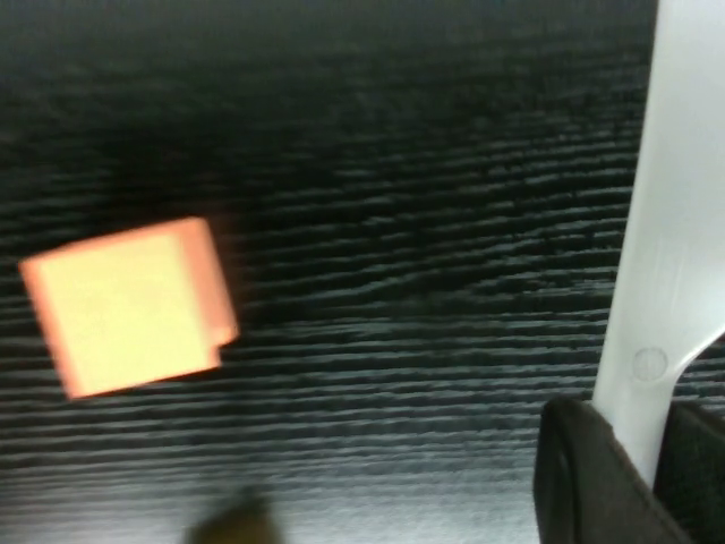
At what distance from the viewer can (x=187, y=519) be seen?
23.1cm

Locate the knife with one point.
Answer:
(668, 227)

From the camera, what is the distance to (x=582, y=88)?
0.699 ft

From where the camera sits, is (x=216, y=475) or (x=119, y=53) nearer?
(x=119, y=53)

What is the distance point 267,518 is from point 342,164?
0.120m

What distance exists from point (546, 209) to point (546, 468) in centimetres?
12.7

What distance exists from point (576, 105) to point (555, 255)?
1.85 inches

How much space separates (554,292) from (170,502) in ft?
0.475

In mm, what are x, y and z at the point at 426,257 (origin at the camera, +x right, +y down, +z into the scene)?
(22, -8, 220)

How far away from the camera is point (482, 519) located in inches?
9.20

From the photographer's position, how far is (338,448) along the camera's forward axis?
230mm

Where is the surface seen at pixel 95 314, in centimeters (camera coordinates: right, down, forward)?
(-6.5, 0.8, 17.2)

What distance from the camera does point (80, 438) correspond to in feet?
0.742

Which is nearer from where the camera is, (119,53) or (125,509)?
(119,53)

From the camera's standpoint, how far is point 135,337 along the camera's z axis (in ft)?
0.567

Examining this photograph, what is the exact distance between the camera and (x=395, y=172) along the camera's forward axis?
21.5 cm

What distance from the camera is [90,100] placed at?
0.208 metres
